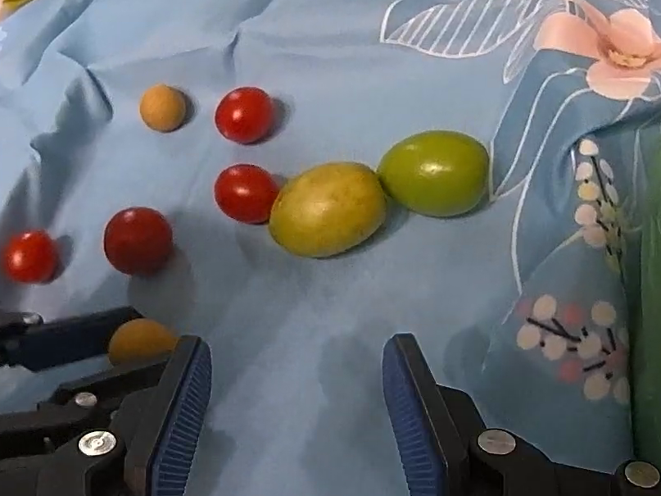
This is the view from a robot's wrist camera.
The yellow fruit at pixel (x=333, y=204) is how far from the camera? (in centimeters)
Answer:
18.0 centimeters
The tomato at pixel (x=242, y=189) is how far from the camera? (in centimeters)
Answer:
21.1 centimeters
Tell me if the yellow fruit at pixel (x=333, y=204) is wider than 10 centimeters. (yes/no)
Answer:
No
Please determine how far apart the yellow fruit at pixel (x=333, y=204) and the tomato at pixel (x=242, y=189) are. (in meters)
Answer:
0.048 meters
